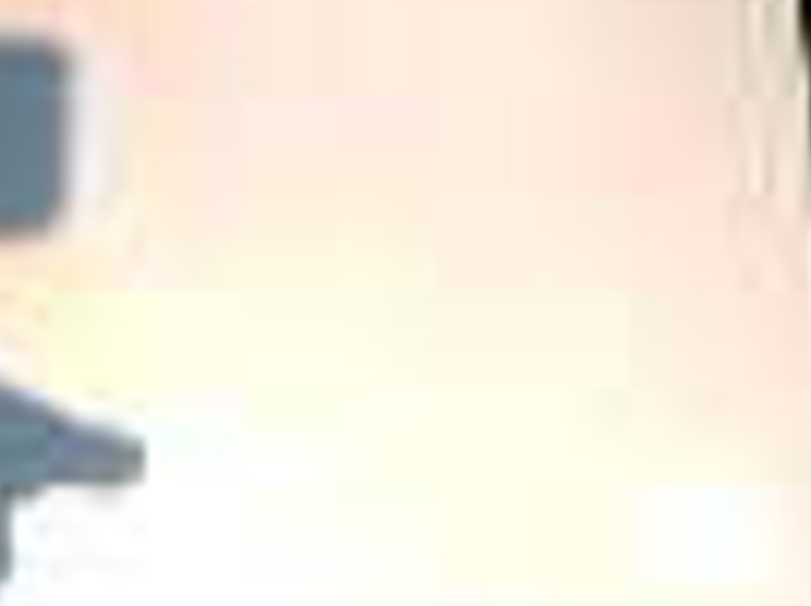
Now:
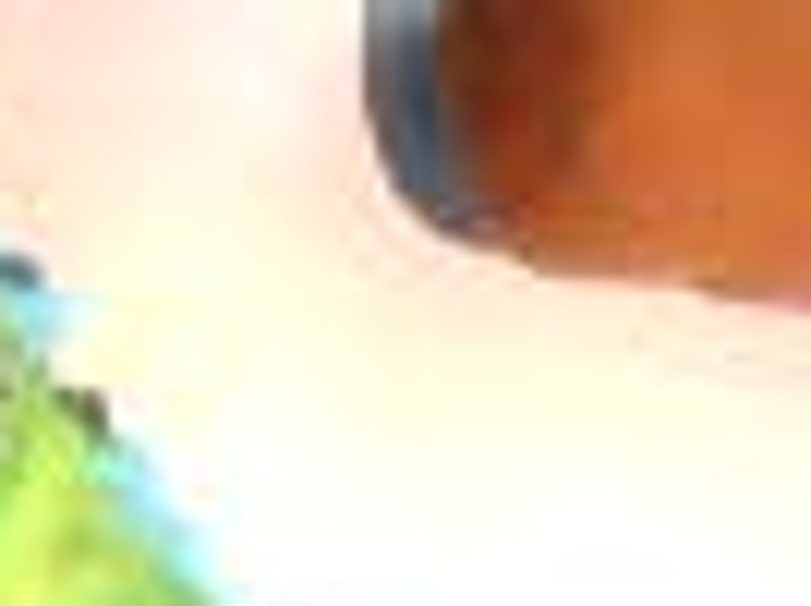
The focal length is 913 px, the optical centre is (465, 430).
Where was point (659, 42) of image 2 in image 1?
out of view
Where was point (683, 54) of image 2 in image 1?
out of view
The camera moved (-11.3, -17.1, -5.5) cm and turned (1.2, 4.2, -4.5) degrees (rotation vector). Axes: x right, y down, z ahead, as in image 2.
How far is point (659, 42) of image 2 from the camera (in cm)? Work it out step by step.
Match in image 1: out of view, so can't triangulate
Depth ≈ 17.0 cm
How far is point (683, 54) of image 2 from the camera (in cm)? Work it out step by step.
Match in image 1: out of view, so can't triangulate
Depth ≈ 17.2 cm
